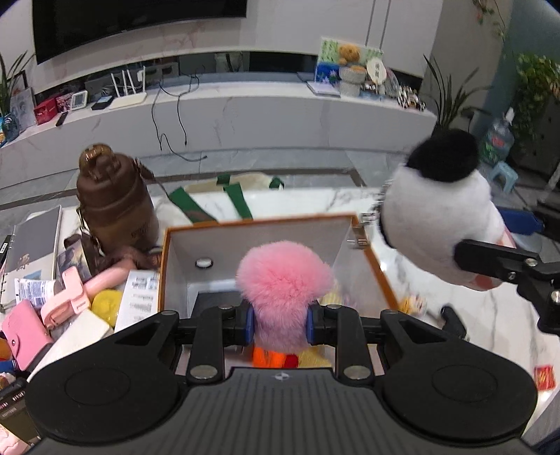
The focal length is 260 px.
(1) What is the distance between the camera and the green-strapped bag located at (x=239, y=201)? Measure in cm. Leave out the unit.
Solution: 45.4
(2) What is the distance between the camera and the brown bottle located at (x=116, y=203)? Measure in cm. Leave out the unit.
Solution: 28.0
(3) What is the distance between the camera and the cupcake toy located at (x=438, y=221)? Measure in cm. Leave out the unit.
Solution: 12.1
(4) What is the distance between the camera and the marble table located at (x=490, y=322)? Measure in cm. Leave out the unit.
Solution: 32.8
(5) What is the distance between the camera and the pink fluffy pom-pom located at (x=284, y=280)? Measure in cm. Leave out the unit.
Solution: 12.2
